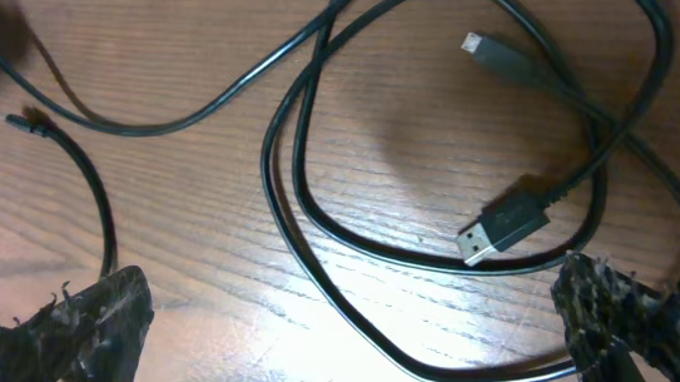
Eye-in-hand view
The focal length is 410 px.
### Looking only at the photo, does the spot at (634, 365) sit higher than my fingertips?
no

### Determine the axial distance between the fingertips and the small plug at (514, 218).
roughly 4.9 centimetres

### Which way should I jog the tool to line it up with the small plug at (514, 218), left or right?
right

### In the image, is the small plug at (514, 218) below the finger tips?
no

